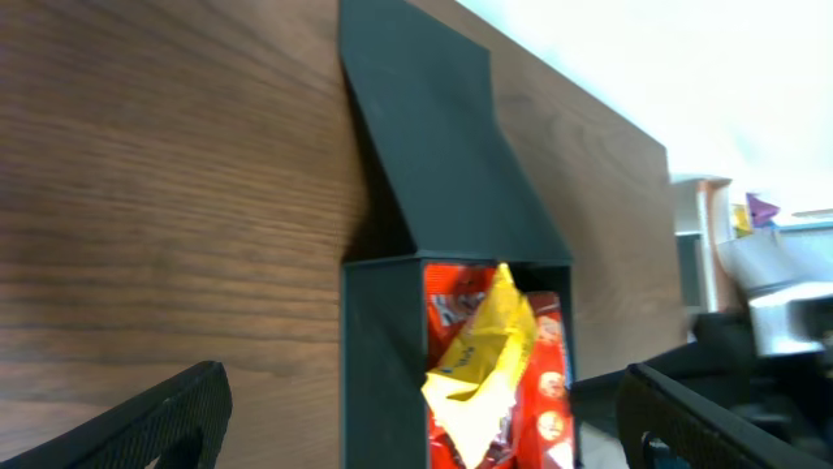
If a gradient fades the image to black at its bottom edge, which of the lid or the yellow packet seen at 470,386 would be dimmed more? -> the yellow packet
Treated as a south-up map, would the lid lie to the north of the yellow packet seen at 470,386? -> no
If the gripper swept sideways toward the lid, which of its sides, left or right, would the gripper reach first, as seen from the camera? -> left
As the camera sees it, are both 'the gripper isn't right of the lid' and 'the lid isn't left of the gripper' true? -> yes
